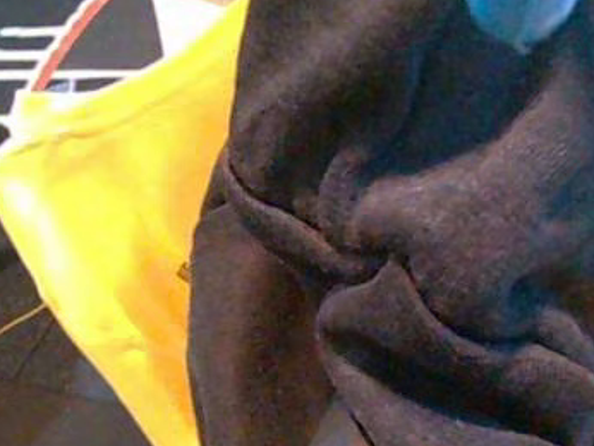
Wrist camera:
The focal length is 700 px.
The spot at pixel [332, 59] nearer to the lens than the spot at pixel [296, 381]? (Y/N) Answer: Y
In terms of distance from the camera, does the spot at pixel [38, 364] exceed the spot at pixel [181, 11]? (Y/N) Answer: Y
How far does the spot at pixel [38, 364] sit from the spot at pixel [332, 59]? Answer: 1141 mm
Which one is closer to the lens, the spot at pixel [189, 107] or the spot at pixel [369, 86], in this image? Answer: The spot at pixel [369, 86]
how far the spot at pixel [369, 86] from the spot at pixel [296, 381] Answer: 52 mm
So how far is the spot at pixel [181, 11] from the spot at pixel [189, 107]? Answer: 127 mm
